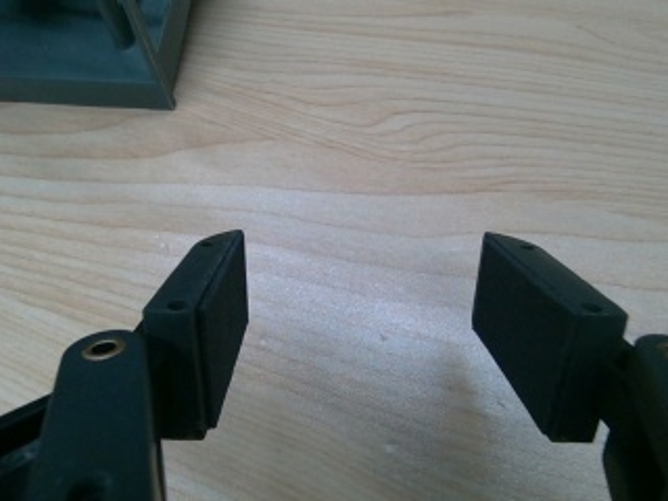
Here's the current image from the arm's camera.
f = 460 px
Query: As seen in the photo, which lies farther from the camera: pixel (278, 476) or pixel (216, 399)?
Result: It's pixel (278, 476).
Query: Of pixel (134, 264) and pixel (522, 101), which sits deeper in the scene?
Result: Pixel (522, 101) is the farther one.
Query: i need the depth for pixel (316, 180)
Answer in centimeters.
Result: The depth is 15.5 centimeters.
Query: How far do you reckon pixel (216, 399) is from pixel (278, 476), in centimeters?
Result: They're about 4.5 centimeters apart.
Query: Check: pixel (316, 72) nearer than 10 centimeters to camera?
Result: no
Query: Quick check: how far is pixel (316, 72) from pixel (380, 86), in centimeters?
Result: roughly 2.8 centimeters
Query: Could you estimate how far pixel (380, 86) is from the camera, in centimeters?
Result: I'd say 17.8 centimeters.
